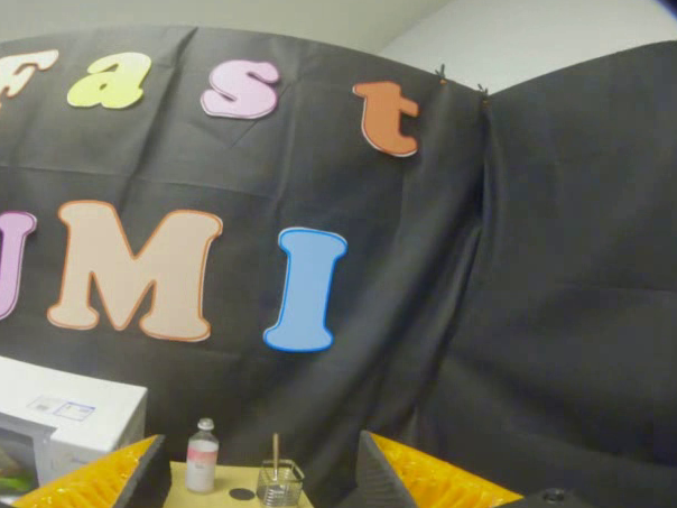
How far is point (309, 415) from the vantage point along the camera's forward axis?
795mm

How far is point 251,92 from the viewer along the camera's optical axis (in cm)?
93.9

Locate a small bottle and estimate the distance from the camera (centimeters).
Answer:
(203, 455), 56.3 centimeters

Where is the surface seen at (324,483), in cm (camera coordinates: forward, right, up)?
(79.9, -0.2, -70.3)

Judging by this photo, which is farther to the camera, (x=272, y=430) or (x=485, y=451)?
(x=272, y=430)

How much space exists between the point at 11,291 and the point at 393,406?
3.406 feet

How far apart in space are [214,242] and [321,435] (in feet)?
2.009

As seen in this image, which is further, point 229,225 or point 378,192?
point 378,192

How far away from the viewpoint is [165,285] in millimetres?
731

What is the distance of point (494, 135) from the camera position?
104.7cm

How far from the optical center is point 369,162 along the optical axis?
3.204 feet

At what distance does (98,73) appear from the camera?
787 mm

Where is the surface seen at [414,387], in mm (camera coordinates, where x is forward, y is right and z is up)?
(908, 221, -400)

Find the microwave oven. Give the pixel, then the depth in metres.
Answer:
[24,416], 0.281 metres

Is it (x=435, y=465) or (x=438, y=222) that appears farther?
(x=438, y=222)

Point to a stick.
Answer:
[276, 451]

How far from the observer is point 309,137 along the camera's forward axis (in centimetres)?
94.4

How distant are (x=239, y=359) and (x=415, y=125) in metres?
0.922

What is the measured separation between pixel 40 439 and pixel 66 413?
0.077 meters

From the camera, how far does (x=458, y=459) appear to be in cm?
72.5
